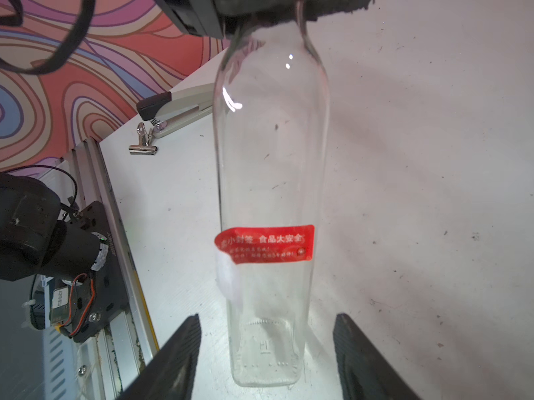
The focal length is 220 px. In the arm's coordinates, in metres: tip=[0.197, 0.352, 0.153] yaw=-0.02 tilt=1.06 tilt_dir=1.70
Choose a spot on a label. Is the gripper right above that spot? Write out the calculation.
Label: at (60, 295)
Spot straight below the gripper: (306, 343)
Error right in the image ≈ -0.325 m
Error up in the image ≈ 0.051 m
Image right, in the arm's axes = (cos(yaw), sin(yaw)) = (cos(-0.02), sin(-0.02)) = (1.000, -0.020)
Image up, in the arm's axes = (-sin(yaw), cos(yaw)) = (0.020, 1.000)
Move = error right × image right + error up × image up = -0.325 × (1.000, -0.020) + 0.051 × (0.020, 1.000) = (-0.324, 0.057) m
Target = tip + move = (0.197, 0.352) + (-0.324, 0.057) = (-0.127, 0.409) m
Distance to move = √((-0.324)² + 0.057²) = 0.329 m
Lined up (within 0.02 m)? 0.329 ≥ 0.02, so no
